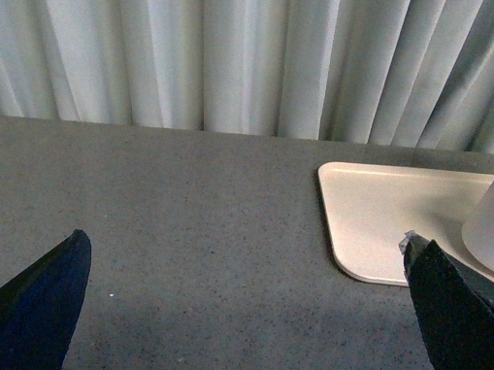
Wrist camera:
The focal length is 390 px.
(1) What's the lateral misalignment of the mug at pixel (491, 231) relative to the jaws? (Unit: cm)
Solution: right by 26.5 cm
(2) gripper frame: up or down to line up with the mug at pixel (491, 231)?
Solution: down
